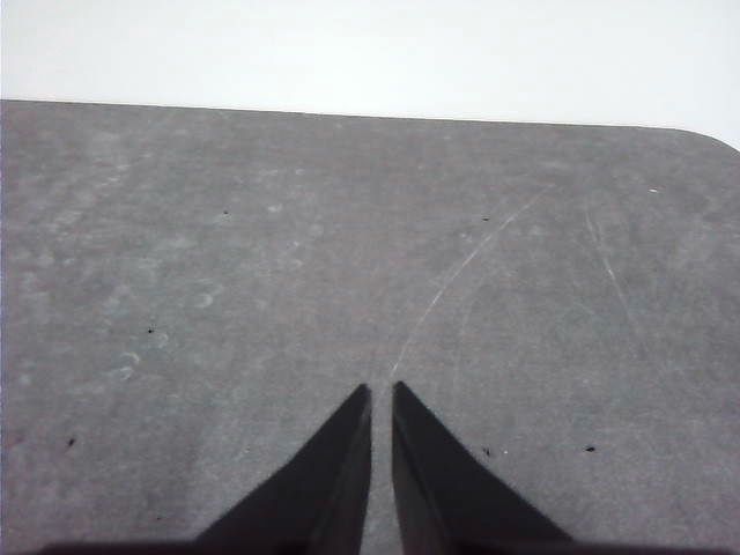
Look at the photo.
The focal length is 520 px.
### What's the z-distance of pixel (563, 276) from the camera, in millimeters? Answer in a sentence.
Pixel (563, 276) has a depth from the camera of 395 mm.

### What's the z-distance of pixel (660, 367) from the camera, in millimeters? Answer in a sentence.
Pixel (660, 367) has a depth from the camera of 317 mm.

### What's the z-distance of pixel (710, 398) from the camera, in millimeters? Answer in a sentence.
Pixel (710, 398) has a depth from the camera of 297 mm.

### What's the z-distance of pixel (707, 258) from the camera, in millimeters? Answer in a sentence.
Pixel (707, 258) has a depth from the camera of 432 mm.

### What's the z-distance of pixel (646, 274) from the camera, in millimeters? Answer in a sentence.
Pixel (646, 274) has a depth from the camera of 404 mm.

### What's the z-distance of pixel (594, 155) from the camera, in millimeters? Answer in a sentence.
Pixel (594, 155) has a depth from the camera of 624 mm.

